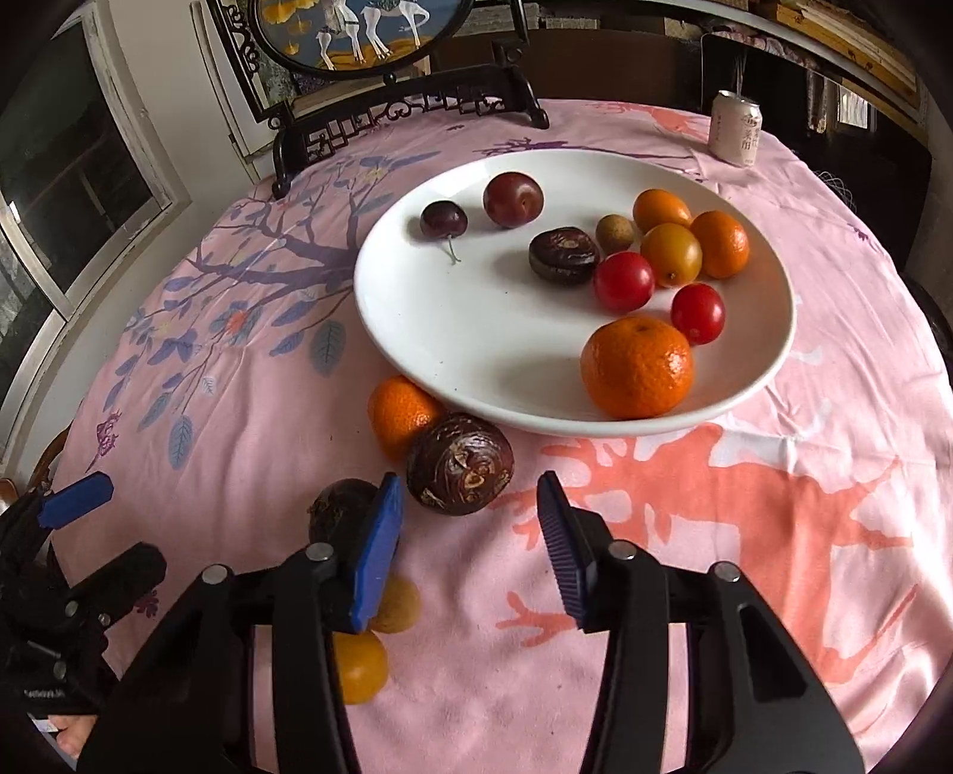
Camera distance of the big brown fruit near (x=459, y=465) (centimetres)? Roughly 12 centimetres
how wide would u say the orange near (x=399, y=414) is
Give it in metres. Roughly 0.03 metres
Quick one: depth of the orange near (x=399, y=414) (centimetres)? Roughly 14 centimetres
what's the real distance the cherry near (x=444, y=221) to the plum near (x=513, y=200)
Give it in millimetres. Roughly 46 millimetres
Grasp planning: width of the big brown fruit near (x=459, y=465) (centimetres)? Roughly 4 centimetres
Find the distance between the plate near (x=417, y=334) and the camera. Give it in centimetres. Roughly 18 centimetres
